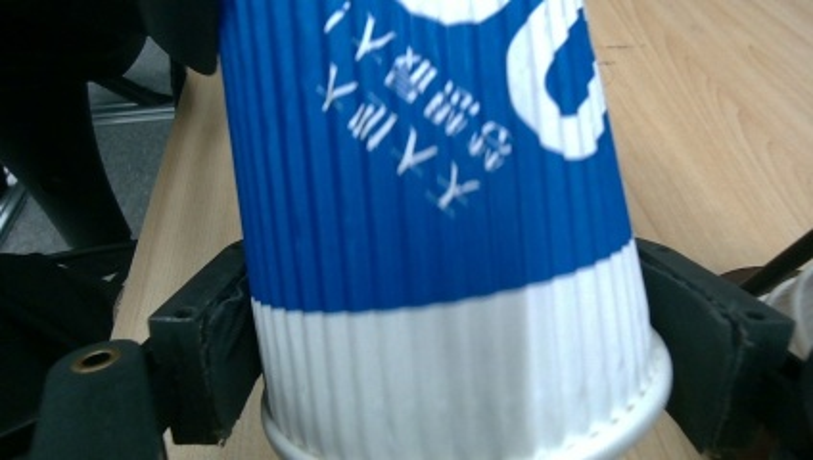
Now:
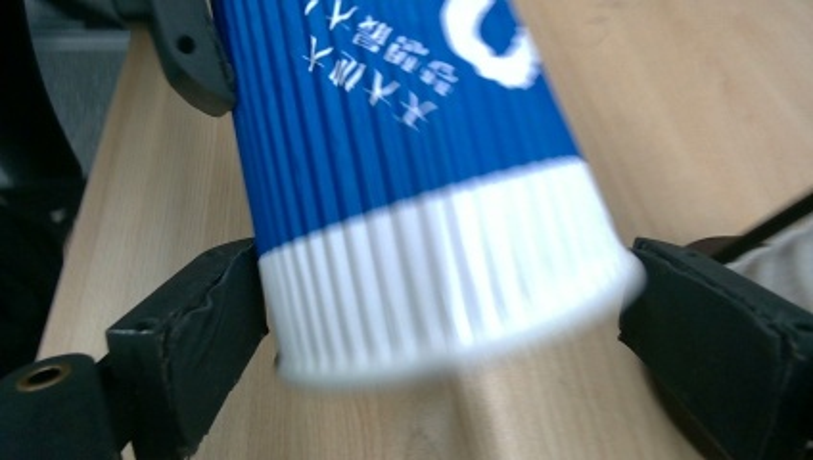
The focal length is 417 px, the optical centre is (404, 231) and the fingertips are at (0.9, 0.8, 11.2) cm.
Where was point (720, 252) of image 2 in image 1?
[747, 281]
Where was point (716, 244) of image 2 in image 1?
[746, 274]
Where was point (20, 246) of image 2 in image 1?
[76, 308]
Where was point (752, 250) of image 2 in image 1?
[784, 281]
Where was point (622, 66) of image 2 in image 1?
[633, 104]
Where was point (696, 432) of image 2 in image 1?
out of view
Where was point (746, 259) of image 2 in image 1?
[778, 290]
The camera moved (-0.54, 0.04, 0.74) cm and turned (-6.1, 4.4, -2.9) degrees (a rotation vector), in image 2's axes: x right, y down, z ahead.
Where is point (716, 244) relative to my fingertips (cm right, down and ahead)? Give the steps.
Match in image 1: (746, 274)
Lens distortion: small
Corrected for the turn = (746, 274) rotated by (6.1, -4.4, 2.9) degrees = (692, 244)
Disparity in x = 692 − 716 = -24 px
Pixels from centre = 692 − 404 = 288 px
Depth = (focal length × move right − pixels from centre × move ahead) / disparity = (417 × (-0.54) − 288 × 0.74) / (-24) = (-225.18 − 213.12) / (-24) = -438.3 / (-24) = 18.3 cm
Right of the camera = (x − centre x) × depth / focal length = (716 − 404) × 18.3 / 417 = 13.7 cm
Down from the camera = (y − centre y) × depth / focal length = (244 − 231) × 18.3 / 417 = 0.6 cm
Offset = (right, down, depth) − fingertips = (13.7, 0.6, 18.3) − (0.9, 0.8, 11.2) = (12.8, -0.2, 7.1) cm
Between the fingers? no
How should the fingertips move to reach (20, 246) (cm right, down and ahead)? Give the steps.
Match in image 1: (76, 308)
Lens distortion: small
Corrected for the turn = (76, 308) rotated by (6.1, -4.4, 2.9) degrees = (23, 248)
Disparity in x = 23 − 20 = 3 px, too small to triangulate
Depth ≈ 22.2 cm
Right of the camera ≈ -20.7 cm
Down from the camera ≈ 0.8 cm
Offset = (right, down, depth) − fingertips = (-20.7, 0.8, 22.2) − (0.9, 0.8, 11.2) = (-21.6, 0.0, 11.0) cm
Between the fingers? no
